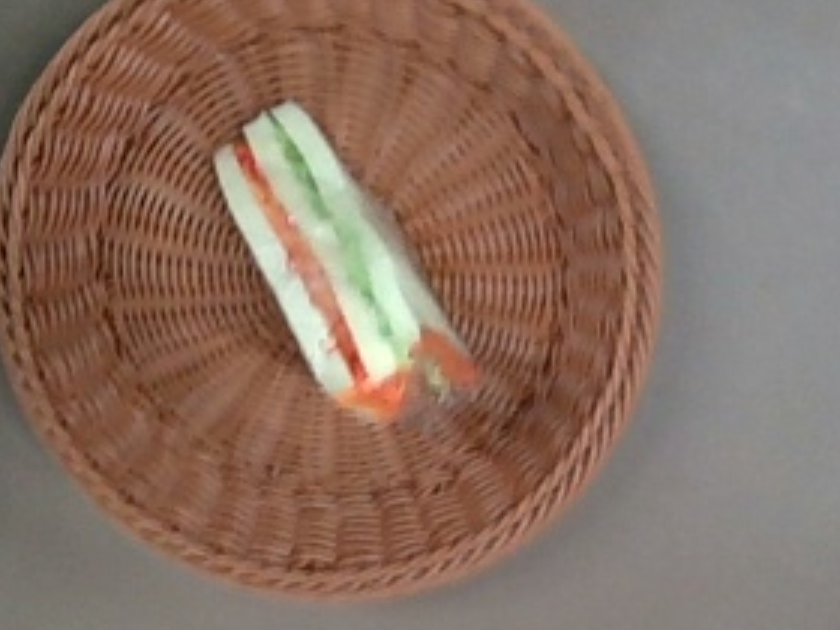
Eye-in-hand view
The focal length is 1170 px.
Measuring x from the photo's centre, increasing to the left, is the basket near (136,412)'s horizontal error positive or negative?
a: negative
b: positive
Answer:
b
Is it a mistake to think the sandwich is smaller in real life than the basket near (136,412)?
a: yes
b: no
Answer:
b
